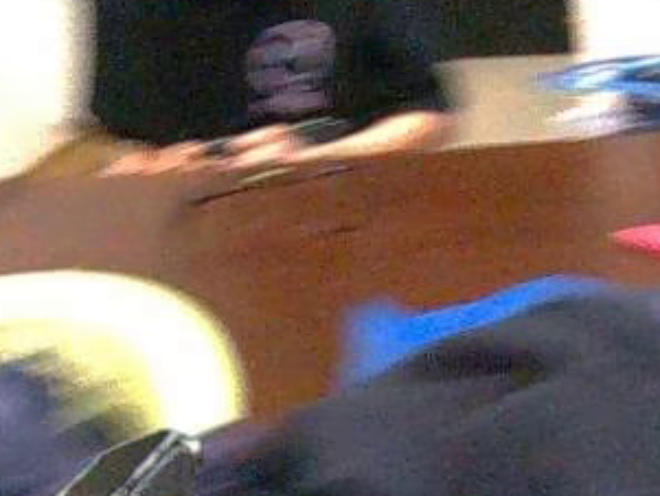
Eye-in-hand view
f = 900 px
[INFO] deeper of point <588, 110> and point <628, 233>: Point <588, 110>.
[INFO] shallower of point <174, 494> and point <400, 402>: Point <174, 494>.
[INFO] viewer distance to point <544, 145>: 62.0cm.
[INFO] point <316, 99> depth from viewpoint: 105.9cm.
[INFO] point <588, 110> / point <643, 271> distance: 45.0cm.
[INFO] point <643, 271> z distance from camera: 45.3cm.
